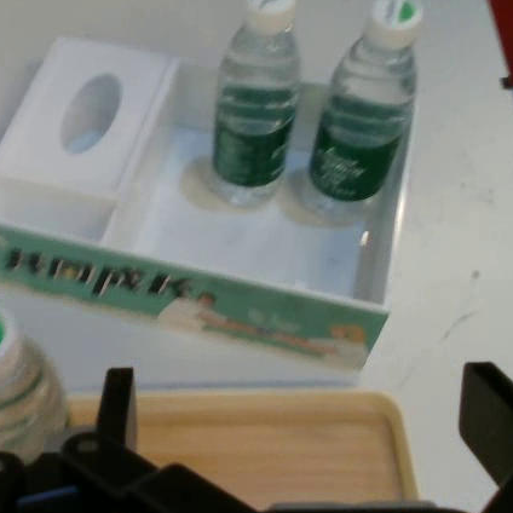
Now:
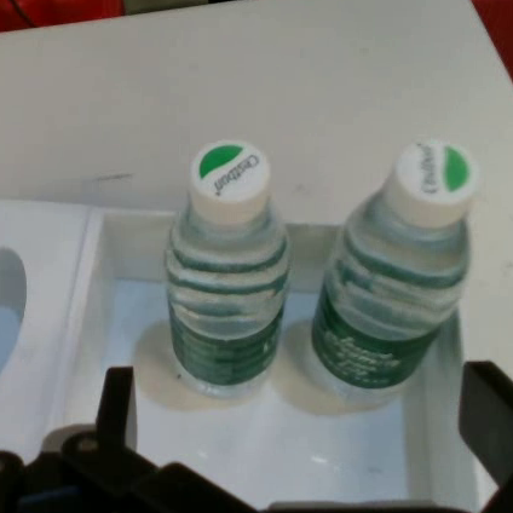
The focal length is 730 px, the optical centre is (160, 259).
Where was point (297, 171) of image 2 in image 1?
[322, 75]
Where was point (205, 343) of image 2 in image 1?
[235, 139]
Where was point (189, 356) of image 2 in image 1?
[222, 157]
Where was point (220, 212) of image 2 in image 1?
[261, 21]
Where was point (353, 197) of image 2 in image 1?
hidden
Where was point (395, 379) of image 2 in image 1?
[360, 193]
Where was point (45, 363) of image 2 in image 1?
[127, 141]
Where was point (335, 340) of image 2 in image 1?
[322, 154]
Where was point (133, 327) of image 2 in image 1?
[184, 157]
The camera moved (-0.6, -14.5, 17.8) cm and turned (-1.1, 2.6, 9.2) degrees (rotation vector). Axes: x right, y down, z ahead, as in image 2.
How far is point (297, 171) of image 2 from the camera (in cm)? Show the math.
In image 1: (322, 75)
Lens distortion: small
With the camera's turn undone = (322, 75) rotated by (1.1, -2.6, -9.2) degrees = (256, 41)
Parallax in y = 41 − 171 = -130 px
Pixels from centre = 41 − 259 = -218 px
Depth = (focal length × move down − pixels from centre × move ahead) ÷ parallax = (730 × (-14.5) − (-218) × 17.8) ÷ (-130) = (-10585 − (-3880.4)) ÷ (-130) = -6704.6 ÷ (-130) = 51.6 cm
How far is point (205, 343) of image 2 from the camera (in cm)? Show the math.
In image 1: (235, 139)
Lens distortion: small
With the camera's turn undone = (235, 139) rotated by (1.1, -2.6, -9.2) degrees = (181, 117)
Parallax in y = 117 − 343 = -226 px
Pixels from centre = 117 − 259 = -142 px
Depth = (focal length × move down − pixels from centre × move ahead) ÷ parallax = (730 × (-14.5) − (-142) × 17.8) ÷ (-226) = (-10585 − (-2527.6)) ÷ (-226) = -8057.4 ÷ (-226) = 35.7 cm
